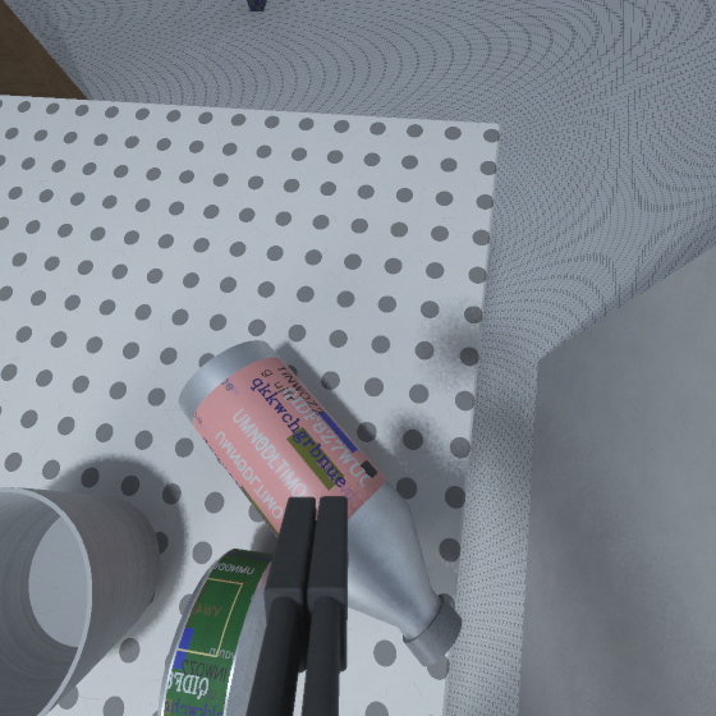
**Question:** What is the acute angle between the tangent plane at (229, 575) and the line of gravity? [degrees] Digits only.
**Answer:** 29

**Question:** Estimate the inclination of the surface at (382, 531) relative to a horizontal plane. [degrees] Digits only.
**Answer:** 31

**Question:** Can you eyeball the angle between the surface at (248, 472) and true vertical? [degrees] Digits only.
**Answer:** 58

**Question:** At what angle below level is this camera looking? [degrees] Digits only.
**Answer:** 75

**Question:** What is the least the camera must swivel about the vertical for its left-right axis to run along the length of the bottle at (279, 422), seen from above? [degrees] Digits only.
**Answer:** 48

